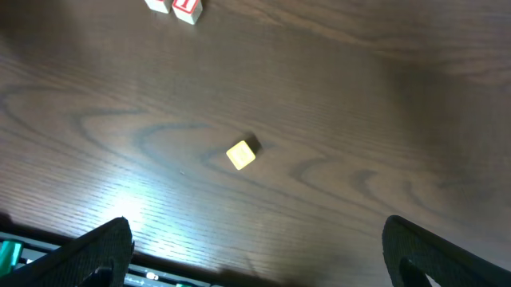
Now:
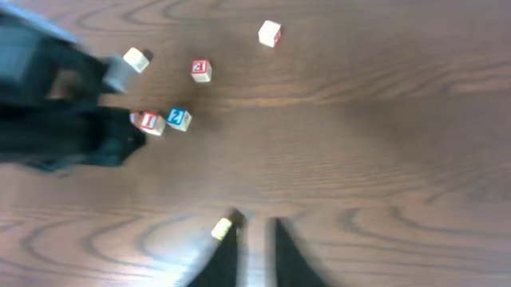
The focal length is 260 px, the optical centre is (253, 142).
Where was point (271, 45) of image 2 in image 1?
out of view
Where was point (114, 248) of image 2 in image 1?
[108, 135]
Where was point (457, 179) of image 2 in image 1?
[474, 174]
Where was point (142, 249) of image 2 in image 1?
[140, 145]
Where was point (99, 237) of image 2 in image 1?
[92, 118]
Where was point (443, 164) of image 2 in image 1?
[469, 156]
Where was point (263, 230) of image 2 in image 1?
[279, 164]
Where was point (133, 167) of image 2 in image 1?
[148, 51]
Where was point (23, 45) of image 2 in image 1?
out of view
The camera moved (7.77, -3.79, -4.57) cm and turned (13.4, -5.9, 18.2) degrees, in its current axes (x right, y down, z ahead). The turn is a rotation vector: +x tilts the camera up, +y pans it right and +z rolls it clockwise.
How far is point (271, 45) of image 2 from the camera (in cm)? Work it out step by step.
Match in image 1: out of view, so can't triangulate
Depth by eye ~ 49.2 cm
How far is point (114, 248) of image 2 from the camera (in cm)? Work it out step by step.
Match in image 1: (108, 135)
Lens distortion: small
Corrected for the turn = (108, 135) rotated by (-13.4, 5.9, -18.2) degrees = (150, 236)
Disparity in x = 150 - 114 = 36 px
Pixels from centre = 150 - 253 = -103 px
Depth = (focal length * move right - pixels from centre * move ahead) / disparity = (260 * 7.77 - (-103) * (-4.57)) / 36 = (2020.2 - 470.71) / 36 = 1549.49 / 36 = 43.0 cm
